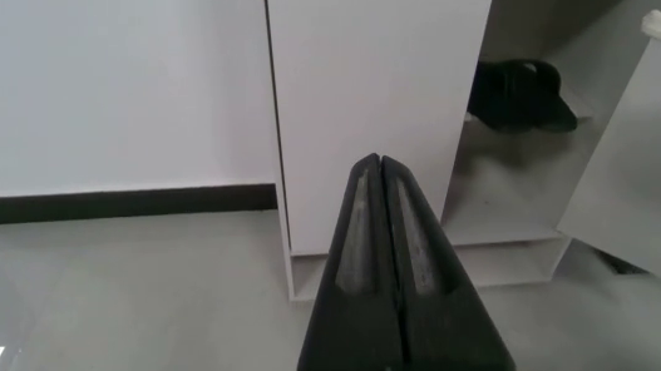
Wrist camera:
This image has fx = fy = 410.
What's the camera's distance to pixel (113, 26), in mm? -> 775mm
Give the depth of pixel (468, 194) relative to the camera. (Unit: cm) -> 90.5cm
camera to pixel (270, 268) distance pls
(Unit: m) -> 0.957m
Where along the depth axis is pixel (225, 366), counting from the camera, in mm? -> 774mm
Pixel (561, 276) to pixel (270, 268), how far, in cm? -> 70.1cm
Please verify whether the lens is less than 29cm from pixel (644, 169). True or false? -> false
